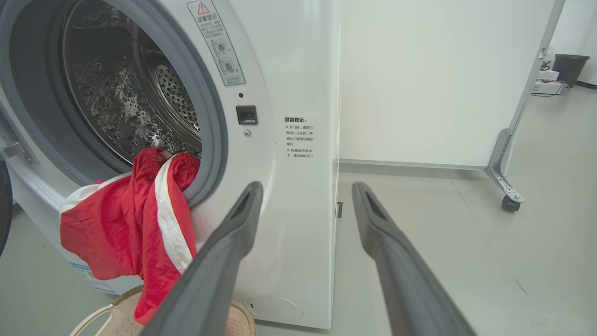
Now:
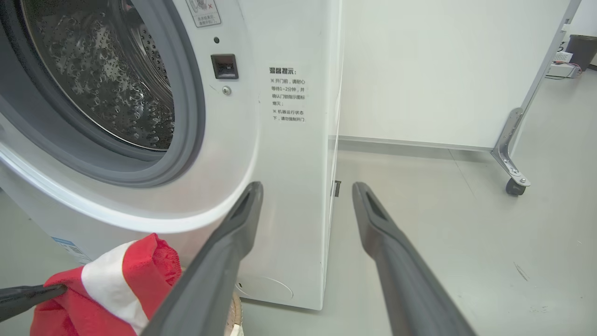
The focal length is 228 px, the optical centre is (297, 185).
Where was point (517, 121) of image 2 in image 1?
[507, 140]
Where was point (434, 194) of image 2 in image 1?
[433, 213]
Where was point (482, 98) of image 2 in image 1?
[472, 121]
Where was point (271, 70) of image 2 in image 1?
[286, 119]
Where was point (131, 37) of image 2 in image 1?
[148, 75]
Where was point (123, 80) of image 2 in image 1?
[141, 115]
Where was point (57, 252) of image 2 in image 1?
[71, 277]
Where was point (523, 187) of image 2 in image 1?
[518, 203]
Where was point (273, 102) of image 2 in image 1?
[287, 143]
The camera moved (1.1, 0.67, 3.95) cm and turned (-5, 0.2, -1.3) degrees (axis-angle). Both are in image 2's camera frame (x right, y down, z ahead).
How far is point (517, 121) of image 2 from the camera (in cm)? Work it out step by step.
In image 1: (507, 140)
Lens distortion: too large to triangulate
Depth ≈ 74.6 cm
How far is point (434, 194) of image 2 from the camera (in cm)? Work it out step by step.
In image 1: (433, 213)
Lens distortion: small
Without the rotation = (433, 213) rotated by (5, -0.2, 1.3) degrees = (430, 196)
Parallax in x = 430 - 434 = -4 px, too small to triangulate
Depth ≈ 75.3 cm
